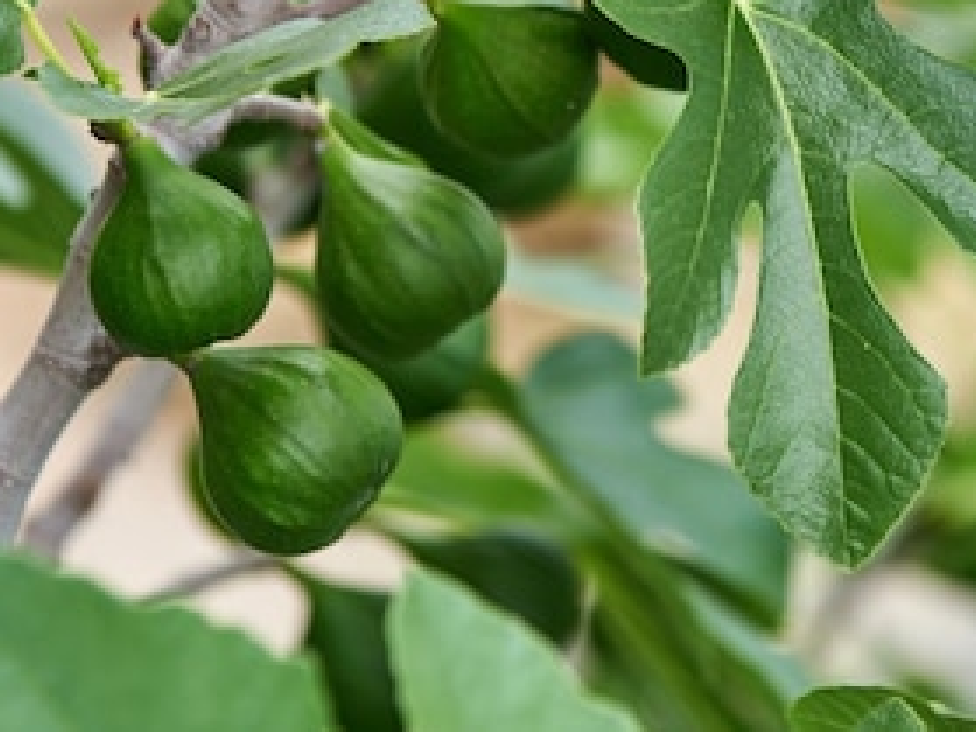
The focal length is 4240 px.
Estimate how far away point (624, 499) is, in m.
1.164
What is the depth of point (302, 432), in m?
0.864
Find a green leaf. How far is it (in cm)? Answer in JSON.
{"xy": [799, 169], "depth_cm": 87.6}
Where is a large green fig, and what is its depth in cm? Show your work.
Location: (397, 246)
Endpoints: (344, 113), (435, 341)
Apparent span = sqrt((435 - 344)^2 + (341 - 113)^2) = 245 px
Real span ≈ 5.2 cm
Depth = focal length * real span / apparent span = 4240 * 5.2 / 245 = 90.0 cm
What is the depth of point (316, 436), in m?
0.864
